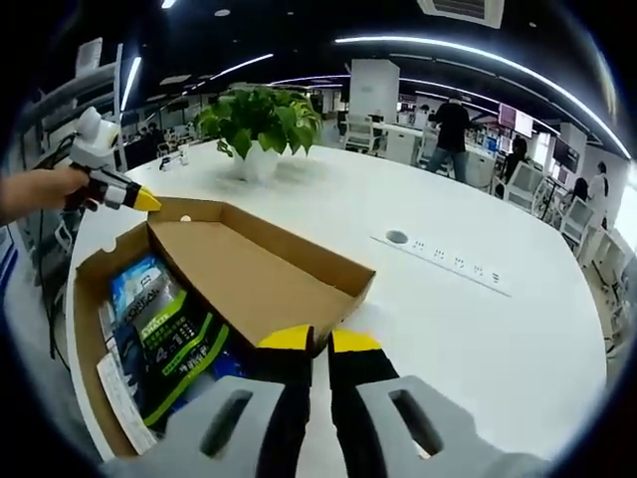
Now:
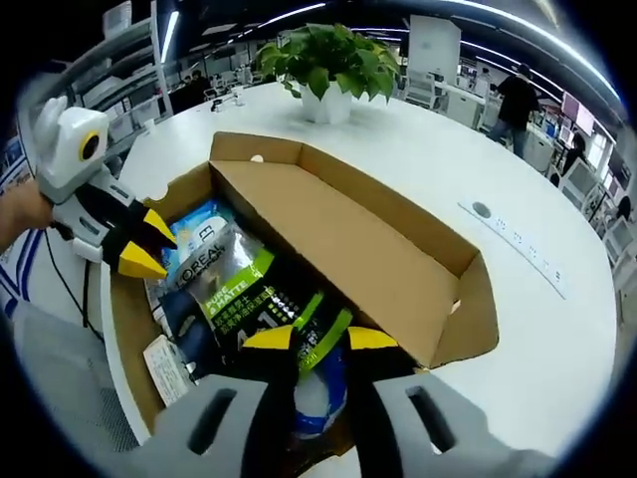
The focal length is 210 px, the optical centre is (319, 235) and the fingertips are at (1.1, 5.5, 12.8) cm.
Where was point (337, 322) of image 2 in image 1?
[218, 338]
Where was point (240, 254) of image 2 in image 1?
[168, 294]
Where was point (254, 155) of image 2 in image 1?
[183, 216]
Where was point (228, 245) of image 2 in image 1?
[161, 289]
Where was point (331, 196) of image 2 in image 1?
[242, 246]
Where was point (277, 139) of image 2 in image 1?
[201, 201]
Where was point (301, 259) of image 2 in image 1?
[204, 299]
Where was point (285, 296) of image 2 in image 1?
[190, 322]
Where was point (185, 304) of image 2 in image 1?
[129, 333]
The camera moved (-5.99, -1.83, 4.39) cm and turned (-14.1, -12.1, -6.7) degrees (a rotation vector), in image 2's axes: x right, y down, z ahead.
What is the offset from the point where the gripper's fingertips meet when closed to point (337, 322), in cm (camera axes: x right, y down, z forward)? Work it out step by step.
In image 1: (218, 338)
Lens distortion: too large to triangulate
Estimated depth ≈ 11.4 cm
Right of the camera ≈ 1.1 cm
Down from the camera ≈ 5.0 cm
Offset = (right, down, depth) − fingertips = (1.1, 5.0, 11.4) − (1.1, 5.5, 12.8) = (0.0, -0.5, -1.4) cm
Would closing now pinch that exact spot? yes
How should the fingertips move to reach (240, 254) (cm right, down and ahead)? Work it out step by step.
In image 1: (168, 294)
Lens distortion: too large to triangulate
Estimated depth ≈ 17.4 cm
Right of the camera ≈ -6.9 cm
Down from the camera ≈ 1.6 cm
Offset = (right, down, depth) − fingertips = (-6.9, 1.6, 17.4) − (1.1, 5.5, 12.8) = (-8.0, -3.9, 4.6) cm
Would closing now pinch that exact spot? no
